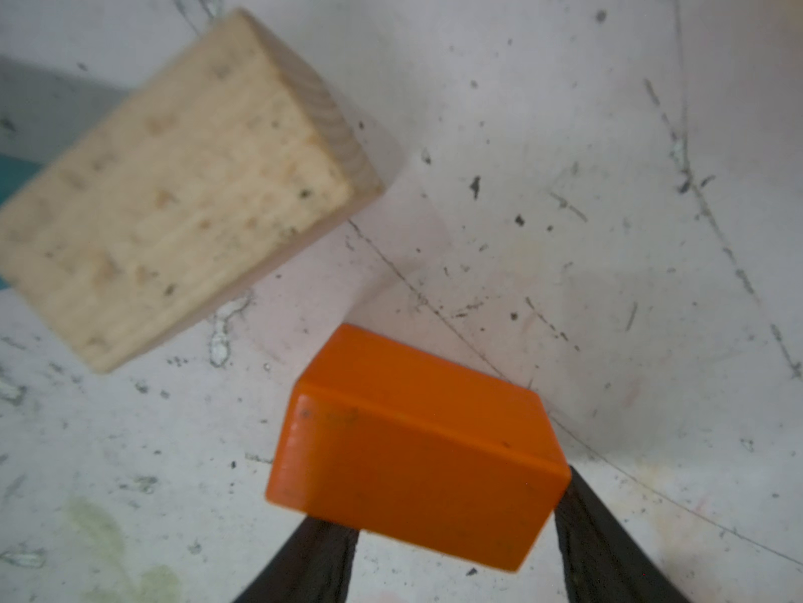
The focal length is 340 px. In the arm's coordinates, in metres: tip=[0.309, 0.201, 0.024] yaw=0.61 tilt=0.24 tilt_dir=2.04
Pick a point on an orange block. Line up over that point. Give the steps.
Orange block: pixel (420, 443)
Spot straight below the gripper: (455, 490)
Gap right in the image ≈ -0.009 m
Gap up in the image ≈ 0.028 m
Image right, in the arm's axes = (cos(yaw), sin(yaw)) = (cos(0.61), sin(0.61)) = (0.820, 0.573)
Image up, in the arm's axes = (-sin(yaw), cos(yaw)) = (-0.573, 0.820)
Move = gap right × image right + gap up × image up = -0.009 × (0.820, 0.573) + 0.028 × (-0.573, 0.820) = (-0.023, 0.018) m
Target = tip + move = (0.309, 0.201) + (-0.023, 0.018) = (0.286, 0.219) m
Length of the move = √((-0.023)² + 0.018²) = 0.029 m
Already lined up (within 0.02 m)? 0.029 ≥ 0.02, so no
